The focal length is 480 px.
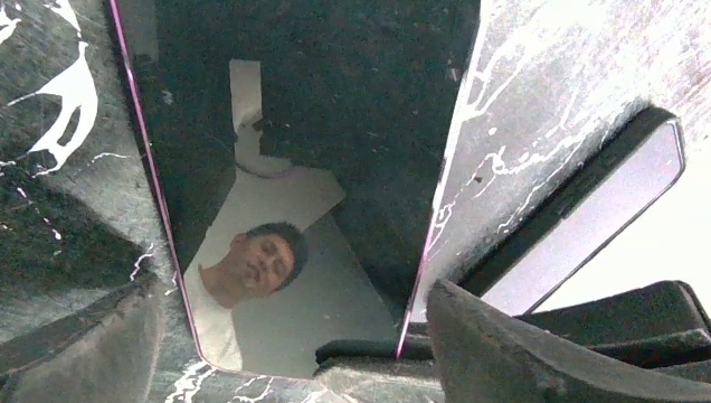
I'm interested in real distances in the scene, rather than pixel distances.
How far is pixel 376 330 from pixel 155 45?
10.5 cm

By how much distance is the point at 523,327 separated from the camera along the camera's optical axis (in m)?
0.104

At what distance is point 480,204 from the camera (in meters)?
0.221

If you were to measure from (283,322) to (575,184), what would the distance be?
16.8cm

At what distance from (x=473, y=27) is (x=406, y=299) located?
78 mm

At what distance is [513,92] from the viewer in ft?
0.600

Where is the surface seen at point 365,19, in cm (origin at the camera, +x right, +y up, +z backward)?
(0.2, 3.5, -9.7)

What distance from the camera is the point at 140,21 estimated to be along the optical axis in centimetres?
9.5

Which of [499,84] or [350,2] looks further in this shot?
[499,84]

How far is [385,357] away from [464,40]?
4.19 inches

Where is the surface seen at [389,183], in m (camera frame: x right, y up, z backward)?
(0.008, 0.004, -0.119)

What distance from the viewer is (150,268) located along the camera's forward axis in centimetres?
14.2

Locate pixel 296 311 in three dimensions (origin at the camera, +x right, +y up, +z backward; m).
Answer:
(-0.019, -0.035, -0.150)

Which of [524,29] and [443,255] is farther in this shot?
[443,255]

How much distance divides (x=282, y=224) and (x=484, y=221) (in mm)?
130

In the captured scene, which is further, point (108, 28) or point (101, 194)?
point (101, 194)

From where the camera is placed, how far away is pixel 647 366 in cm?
16.2

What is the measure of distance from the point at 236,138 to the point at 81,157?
38mm

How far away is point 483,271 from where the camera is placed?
0.850 feet

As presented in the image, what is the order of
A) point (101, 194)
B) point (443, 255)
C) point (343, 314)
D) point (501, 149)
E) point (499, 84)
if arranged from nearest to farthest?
point (101, 194) → point (343, 314) → point (499, 84) → point (501, 149) → point (443, 255)

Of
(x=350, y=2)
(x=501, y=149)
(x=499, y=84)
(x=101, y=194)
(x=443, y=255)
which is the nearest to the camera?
(x=350, y=2)

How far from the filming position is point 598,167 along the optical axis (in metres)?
0.246

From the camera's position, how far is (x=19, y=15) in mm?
87
